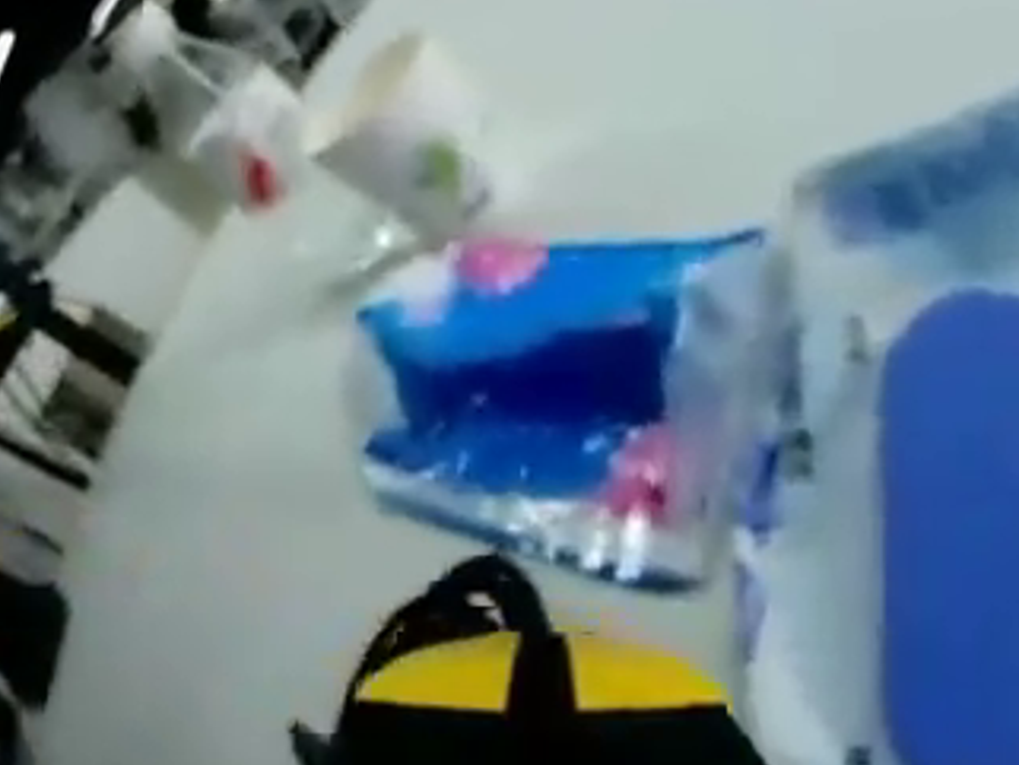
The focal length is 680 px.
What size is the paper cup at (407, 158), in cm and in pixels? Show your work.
Actual size ≈ 6.2 cm
Endpoints: (375, 200), (468, 83)
Size in the image = √((468 - 375)² + (200 - 83)²) = 149 px
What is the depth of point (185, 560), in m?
0.30
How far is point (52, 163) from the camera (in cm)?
450.8
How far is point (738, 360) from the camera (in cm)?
16.9
